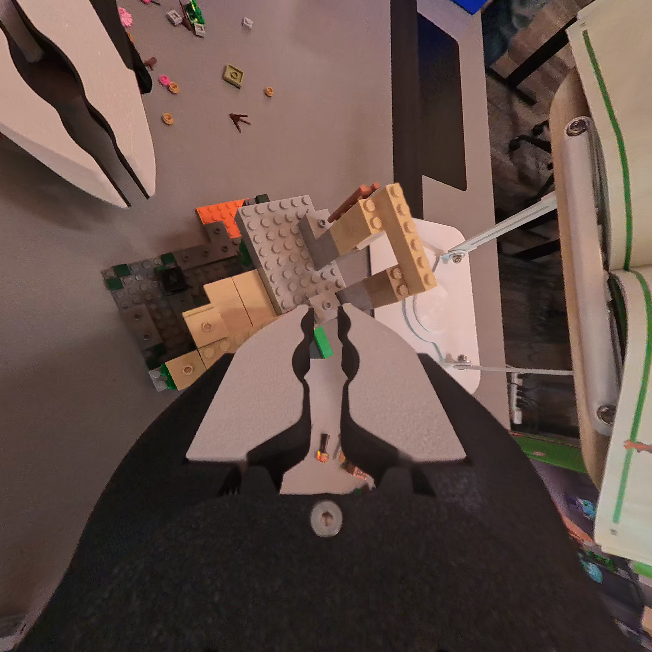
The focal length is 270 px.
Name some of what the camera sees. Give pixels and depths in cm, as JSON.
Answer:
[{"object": "tan arch", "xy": [405, 233], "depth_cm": 11.8}]

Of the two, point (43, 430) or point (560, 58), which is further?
point (560, 58)

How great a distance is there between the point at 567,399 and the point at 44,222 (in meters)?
2.35

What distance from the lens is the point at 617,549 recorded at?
0.16 meters

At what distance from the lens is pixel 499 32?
1.37 meters

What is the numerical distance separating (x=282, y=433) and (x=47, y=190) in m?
0.26

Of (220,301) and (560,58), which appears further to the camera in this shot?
(560,58)

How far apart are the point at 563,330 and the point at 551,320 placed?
14.2 centimetres

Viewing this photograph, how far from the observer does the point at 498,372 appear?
0.39 metres

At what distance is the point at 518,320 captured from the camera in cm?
160.8

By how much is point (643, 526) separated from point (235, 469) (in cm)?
23.2

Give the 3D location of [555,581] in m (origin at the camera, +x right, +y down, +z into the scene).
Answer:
(0.038, 0.042, 0.045)

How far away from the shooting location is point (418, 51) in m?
0.39

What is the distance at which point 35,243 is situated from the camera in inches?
7.37

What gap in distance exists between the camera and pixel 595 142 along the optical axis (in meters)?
0.18

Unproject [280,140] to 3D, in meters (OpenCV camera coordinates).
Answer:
(-0.046, -0.189, 0.278)

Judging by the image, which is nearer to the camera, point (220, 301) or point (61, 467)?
point (220, 301)

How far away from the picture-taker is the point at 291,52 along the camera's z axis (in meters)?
0.29
